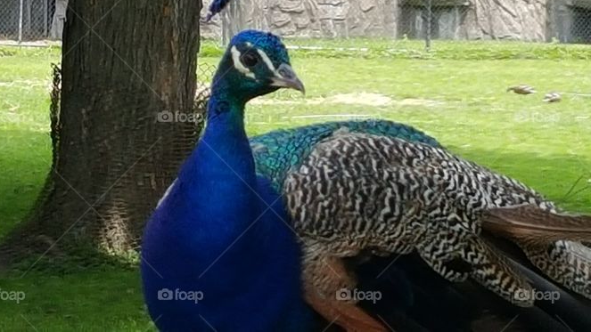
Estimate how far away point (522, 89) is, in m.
15.570
